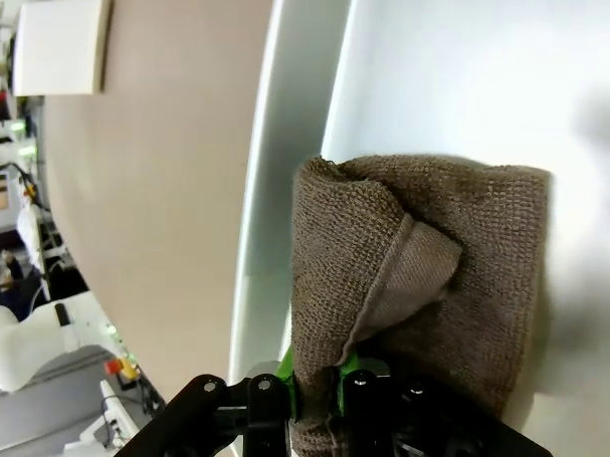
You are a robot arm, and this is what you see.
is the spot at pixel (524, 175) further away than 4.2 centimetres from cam Yes.
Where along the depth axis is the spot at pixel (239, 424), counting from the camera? Depth: 9.7 centimetres.
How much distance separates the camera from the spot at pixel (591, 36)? Somewhere near 7.2 centimetres.
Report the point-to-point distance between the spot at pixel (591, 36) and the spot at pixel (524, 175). Looks like 5.0 centimetres.
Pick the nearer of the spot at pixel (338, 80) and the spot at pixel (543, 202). That would be the spot at pixel (543, 202).
